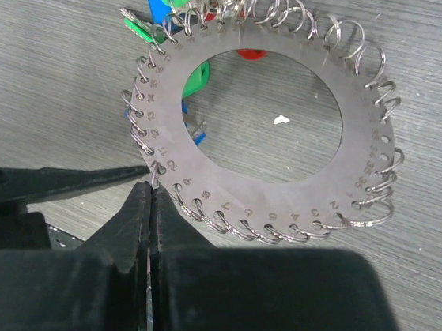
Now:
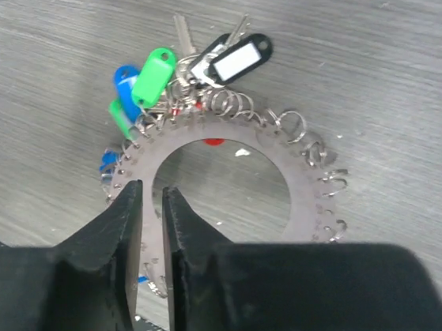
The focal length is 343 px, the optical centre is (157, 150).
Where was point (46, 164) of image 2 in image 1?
[69, 138]
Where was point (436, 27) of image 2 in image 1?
out of view
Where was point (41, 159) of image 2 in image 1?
[64, 134]
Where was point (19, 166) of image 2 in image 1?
[42, 141]
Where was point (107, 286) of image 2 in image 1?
on the gripper
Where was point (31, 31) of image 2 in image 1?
out of view
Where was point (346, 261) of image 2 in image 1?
on the gripper
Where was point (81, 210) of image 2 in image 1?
hidden
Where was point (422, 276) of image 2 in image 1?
on the gripper
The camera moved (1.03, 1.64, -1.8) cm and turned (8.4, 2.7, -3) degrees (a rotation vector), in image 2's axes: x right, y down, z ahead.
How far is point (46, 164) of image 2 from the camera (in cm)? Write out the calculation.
Same point in image 1: (69, 138)
Lens distortion: small
Without the rotation = (69, 138) rotated by (-8.4, -2.7, 3) degrees = (51, 183)
Disparity in y = 183 - 164 = 19 px
Pixels from centre = 183 - 150 = 33 px
Depth = (focal length · move down - pixels from centre · move ahead) / disparity = (343 · 1.64 - 33 · (-1.8)) / 19 = (562.52 - (-59.4)) / 19 = 621.92 / 19 = 32.7 cm
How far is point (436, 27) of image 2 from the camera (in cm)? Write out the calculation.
Same point in image 1: out of view, so can't triangulate
Estimated depth ≈ 20.3 cm
